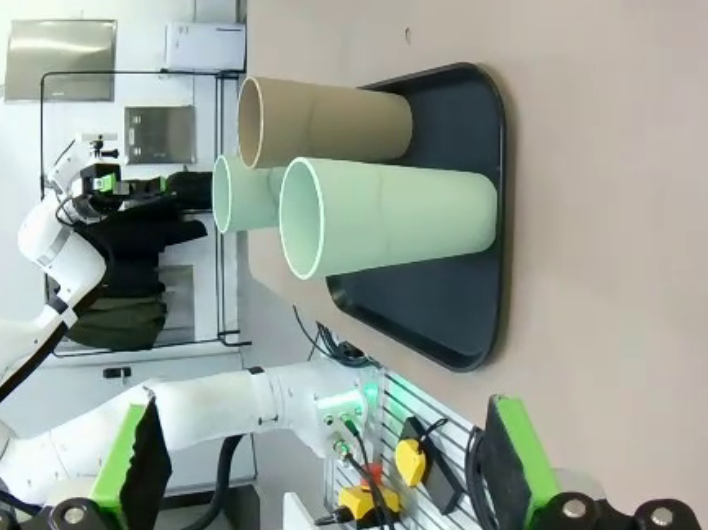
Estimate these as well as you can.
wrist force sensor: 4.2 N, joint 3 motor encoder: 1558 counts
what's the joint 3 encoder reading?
1558 counts

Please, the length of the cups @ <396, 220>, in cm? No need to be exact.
17

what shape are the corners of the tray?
The tray's corners are rounded.

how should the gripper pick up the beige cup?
Grip it gently around the sides so the wall doesn't get squeezed out of shape.

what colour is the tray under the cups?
The tray is black.

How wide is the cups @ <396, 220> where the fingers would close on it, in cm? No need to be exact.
7

